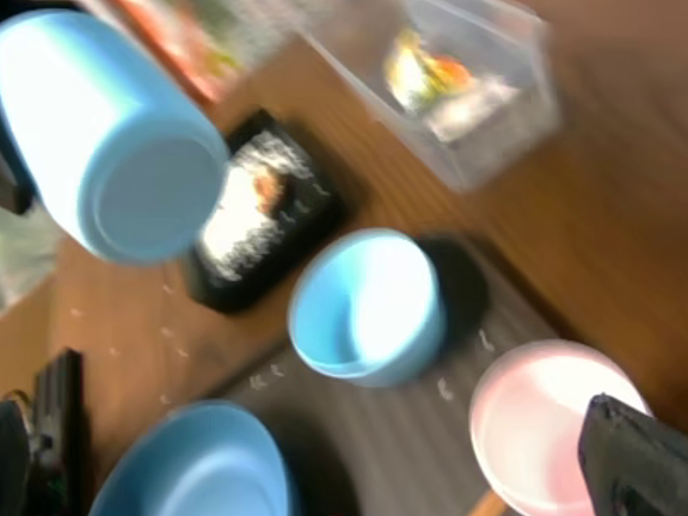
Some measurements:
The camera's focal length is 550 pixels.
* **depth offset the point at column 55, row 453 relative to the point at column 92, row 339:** -14 centimeters
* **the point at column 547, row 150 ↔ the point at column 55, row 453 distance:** 55 centimeters
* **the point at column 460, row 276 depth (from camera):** 44 centimeters
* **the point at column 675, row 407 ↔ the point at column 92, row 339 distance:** 62 centimeters
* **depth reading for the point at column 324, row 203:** 53 centimeters
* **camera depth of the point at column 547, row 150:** 47 centimeters
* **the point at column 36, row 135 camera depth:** 16 centimeters
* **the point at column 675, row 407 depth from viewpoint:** 32 centimeters
